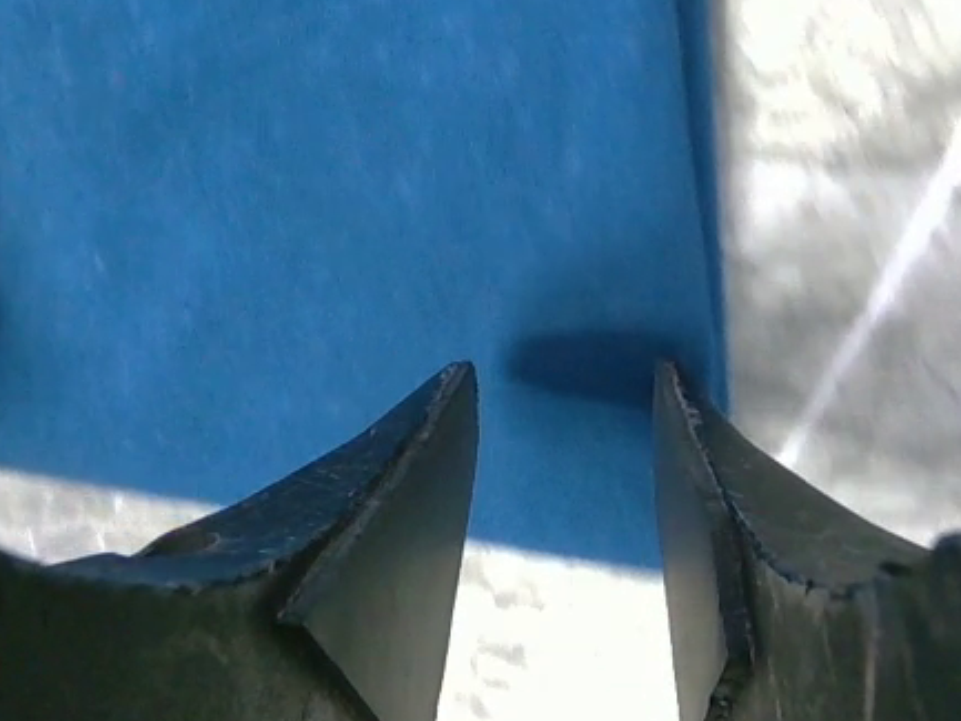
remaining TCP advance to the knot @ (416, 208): Knot not visible
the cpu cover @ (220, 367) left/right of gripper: Not visible
